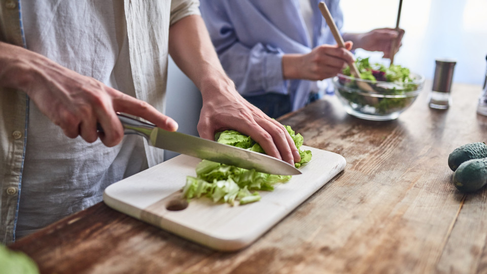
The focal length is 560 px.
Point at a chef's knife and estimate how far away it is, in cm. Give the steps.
Location: (206, 148)
Edges: (98, 125), (300, 172)
Apparent size = √((300 − 98)² + (172 − 125)²) = 207 px
True size ≈ 32.3 cm
Depth = focal length × true size ÷ apparent size = 560 × 32.3 ÷ 207 = 87.4 cm
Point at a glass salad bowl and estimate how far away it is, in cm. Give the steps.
Location: (377, 96)
Edges: (338, 96), (419, 93)
Apparent size = √((419 − 338)² + (96 − 93)²) = 81 px
True size ≈ 18.5 cm
Depth = focal length × true size ÷ apparent size = 560 × 18.5 ÷ 81 = 127.9 cm
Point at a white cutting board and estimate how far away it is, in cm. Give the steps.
Location: (211, 214)
Edges: (107, 204), (343, 168)
Apparent size = √((343 − 107)² + (204 − 168)²) = 239 px
True size ≈ 34.7 cm
Depth = focal length × true size ÷ apparent size = 560 × 34.7 ÷ 239 = 81.3 cm
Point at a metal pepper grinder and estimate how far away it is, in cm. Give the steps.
Location: (442, 84)
Edges: (438, 108), (446, 59)
Apparent size = √((446 − 438)² + (108 − 59)²) = 50 px
True size ≈ 12.7 cm
Depth = focal length × true size ÷ apparent size = 560 × 12.7 ÷ 50 = 142.2 cm
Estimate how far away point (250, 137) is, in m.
0.965
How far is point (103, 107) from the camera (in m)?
0.788
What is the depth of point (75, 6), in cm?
92.8
